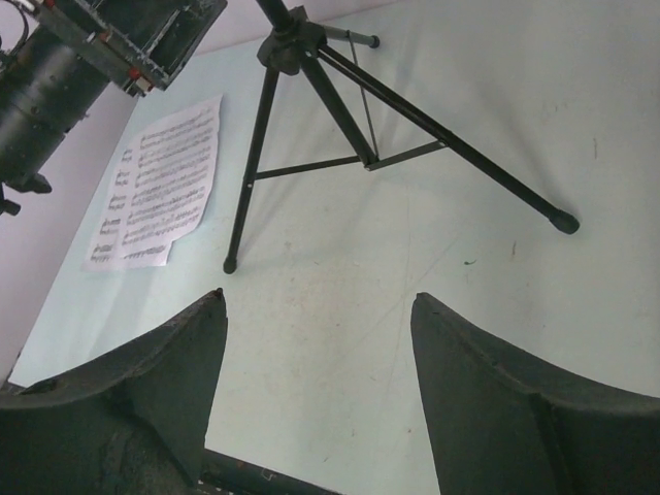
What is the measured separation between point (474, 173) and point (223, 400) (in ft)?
1.336

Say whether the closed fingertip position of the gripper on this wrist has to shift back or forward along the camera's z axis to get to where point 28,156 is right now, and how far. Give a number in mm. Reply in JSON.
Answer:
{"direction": "forward", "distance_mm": 164}

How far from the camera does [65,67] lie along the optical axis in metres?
0.293

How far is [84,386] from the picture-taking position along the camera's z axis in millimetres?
72

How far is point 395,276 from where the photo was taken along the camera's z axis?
512 millimetres

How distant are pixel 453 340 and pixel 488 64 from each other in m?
0.574

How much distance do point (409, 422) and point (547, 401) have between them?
40.6 cm

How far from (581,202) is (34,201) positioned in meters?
0.924

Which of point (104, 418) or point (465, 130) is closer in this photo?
point (104, 418)

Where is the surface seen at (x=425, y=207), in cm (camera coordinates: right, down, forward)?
(11.3, -4.7, 53.3)

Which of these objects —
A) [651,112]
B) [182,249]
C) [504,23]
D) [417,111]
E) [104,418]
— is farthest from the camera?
[182,249]

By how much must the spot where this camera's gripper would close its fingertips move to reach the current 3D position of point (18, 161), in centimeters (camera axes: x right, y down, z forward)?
(-21.9, -7.8, 16.1)

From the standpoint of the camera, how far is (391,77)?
647 millimetres

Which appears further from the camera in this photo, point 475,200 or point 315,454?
point 475,200

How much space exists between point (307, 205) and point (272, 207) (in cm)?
5.9

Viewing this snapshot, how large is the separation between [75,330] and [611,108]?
81.5 cm

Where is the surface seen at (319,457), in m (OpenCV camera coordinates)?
(-0.012, 0.220, 0.463)

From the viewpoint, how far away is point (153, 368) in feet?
0.273

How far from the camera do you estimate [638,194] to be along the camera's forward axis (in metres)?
0.433

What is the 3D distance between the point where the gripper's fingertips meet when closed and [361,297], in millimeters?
374

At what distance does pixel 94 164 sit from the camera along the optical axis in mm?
953

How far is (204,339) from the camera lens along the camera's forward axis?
0.387 feet

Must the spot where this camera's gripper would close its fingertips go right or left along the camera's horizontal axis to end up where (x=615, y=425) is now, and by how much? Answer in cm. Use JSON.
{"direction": "right", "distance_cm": 3.4}

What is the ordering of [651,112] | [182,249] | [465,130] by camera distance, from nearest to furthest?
[651,112] → [465,130] → [182,249]

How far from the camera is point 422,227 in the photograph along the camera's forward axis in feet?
1.716

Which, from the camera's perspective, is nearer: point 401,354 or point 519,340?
point 519,340

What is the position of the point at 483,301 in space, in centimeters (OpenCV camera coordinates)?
(15.6, 5.5, 45.7)
